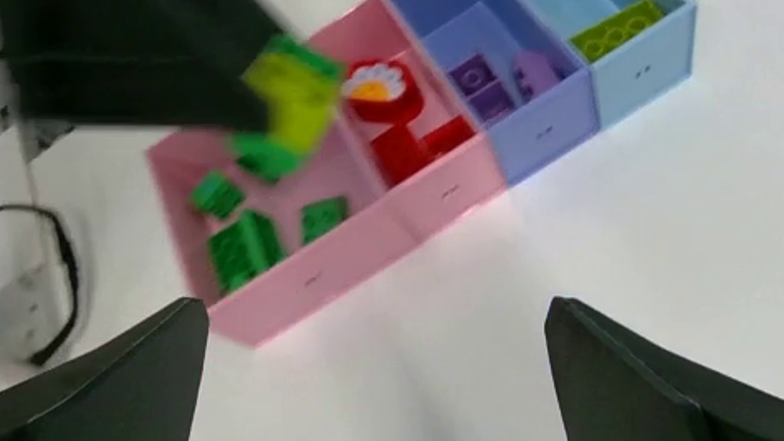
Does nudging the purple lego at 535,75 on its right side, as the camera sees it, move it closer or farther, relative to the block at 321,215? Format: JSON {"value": "closer"}
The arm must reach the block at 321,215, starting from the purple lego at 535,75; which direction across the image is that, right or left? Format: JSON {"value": "left"}
